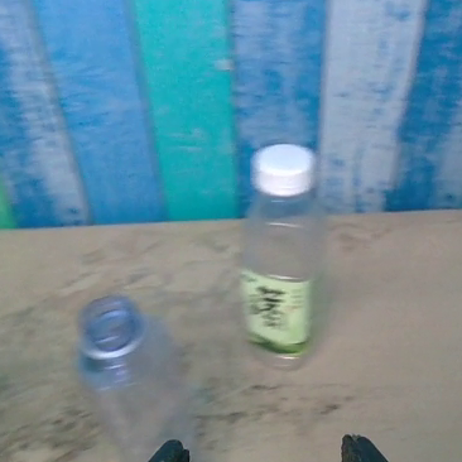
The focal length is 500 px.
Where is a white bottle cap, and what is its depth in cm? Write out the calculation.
Pixel: (283, 167)
Opposite edges: (253, 170), (313, 170)
Apparent size = 313 - 253 = 60 px
Real size: about 4.0 cm
Distance from the camera = focal length * real size / apparent size = 500 * 4.0 / 60 = 33.3 cm
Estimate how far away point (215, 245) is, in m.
0.584
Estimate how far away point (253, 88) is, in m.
0.528
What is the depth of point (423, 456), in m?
0.394
